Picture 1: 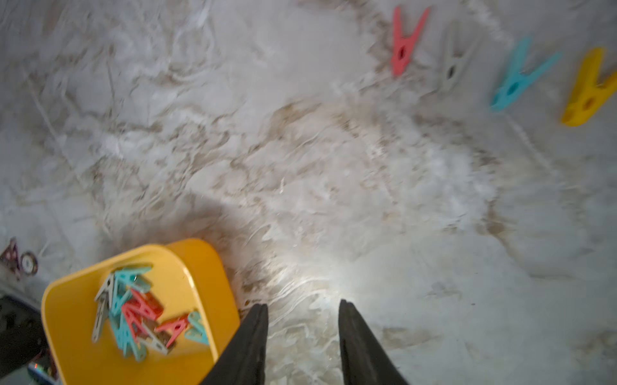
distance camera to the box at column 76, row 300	302 millimetres.
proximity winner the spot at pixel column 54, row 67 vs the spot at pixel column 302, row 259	The spot at pixel column 302, row 259.
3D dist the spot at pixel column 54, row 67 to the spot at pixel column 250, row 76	322 millimetres.
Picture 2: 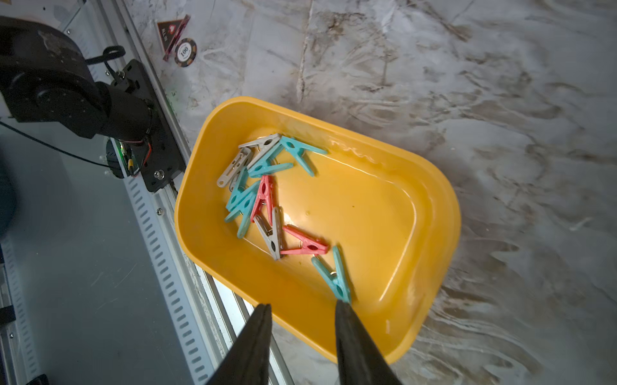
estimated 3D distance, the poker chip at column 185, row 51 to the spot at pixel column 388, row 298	409 millimetres.
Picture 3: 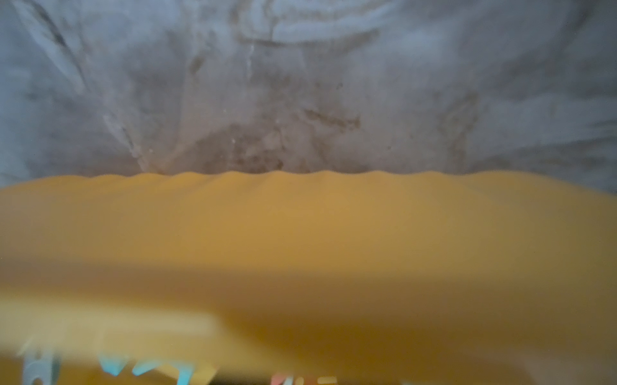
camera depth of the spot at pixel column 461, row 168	73 millimetres.
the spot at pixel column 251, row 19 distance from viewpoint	64 millimetres.
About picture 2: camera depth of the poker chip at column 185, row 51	323 millimetres.
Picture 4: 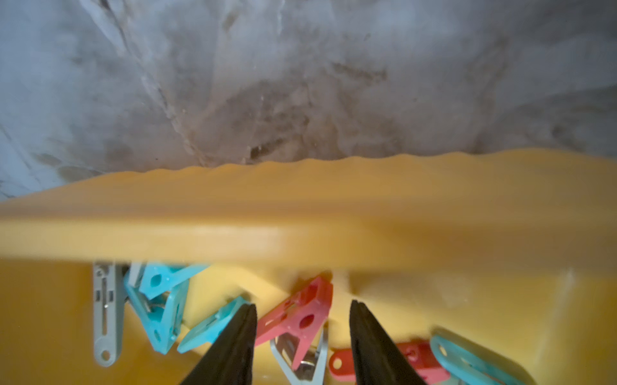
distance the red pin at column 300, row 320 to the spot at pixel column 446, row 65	106 millimetres.
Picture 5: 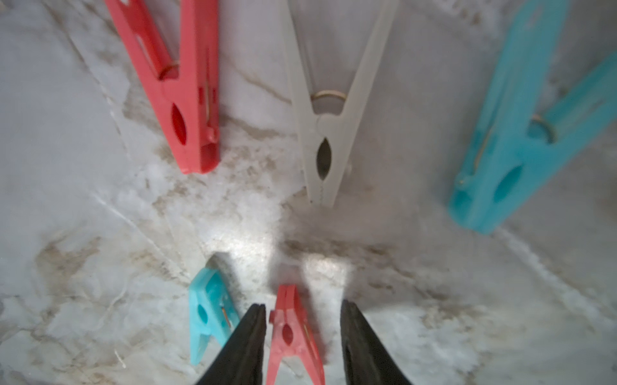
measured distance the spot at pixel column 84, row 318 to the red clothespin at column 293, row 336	139 millimetres.
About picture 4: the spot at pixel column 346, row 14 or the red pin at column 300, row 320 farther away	The red pin at column 300, row 320.
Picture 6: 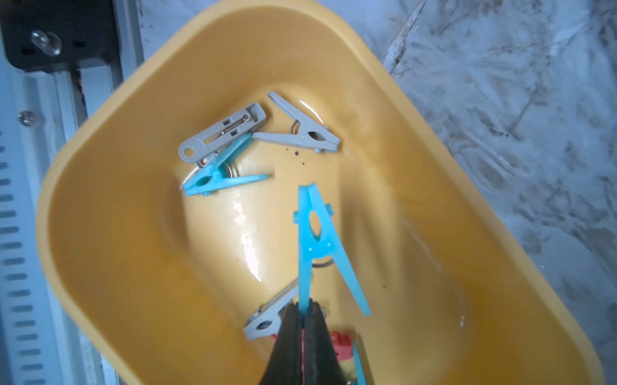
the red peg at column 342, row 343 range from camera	148 millimetres.
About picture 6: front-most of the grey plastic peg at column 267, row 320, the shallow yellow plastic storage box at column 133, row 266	The shallow yellow plastic storage box.
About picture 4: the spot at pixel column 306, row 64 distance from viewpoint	75 millimetres.
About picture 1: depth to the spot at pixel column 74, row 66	313 millimetres.
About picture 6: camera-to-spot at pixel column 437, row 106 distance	151 millimetres.
